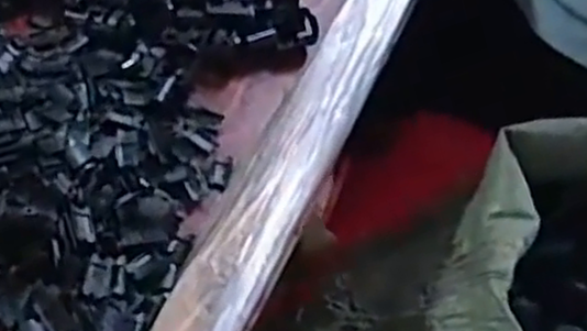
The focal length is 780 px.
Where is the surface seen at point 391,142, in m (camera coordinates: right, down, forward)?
(0.112, -0.026, 0.970)

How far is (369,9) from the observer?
1.935 ft

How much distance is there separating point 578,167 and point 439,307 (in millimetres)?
160

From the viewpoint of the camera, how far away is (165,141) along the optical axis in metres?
0.484

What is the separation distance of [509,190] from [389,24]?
14.1 cm

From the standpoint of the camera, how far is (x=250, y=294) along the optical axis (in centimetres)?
42.6

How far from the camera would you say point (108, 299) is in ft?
1.337

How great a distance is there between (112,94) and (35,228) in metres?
0.114

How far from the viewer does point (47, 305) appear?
15.66 inches

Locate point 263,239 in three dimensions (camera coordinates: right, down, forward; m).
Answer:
(-0.018, 0.042, 0.450)

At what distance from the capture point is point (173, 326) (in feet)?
1.330

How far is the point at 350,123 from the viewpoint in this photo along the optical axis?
0.532 meters

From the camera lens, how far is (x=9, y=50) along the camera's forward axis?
509mm

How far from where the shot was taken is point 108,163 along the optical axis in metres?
0.445

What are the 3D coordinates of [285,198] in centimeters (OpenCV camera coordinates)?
(-0.6, 2.0, 47.1)
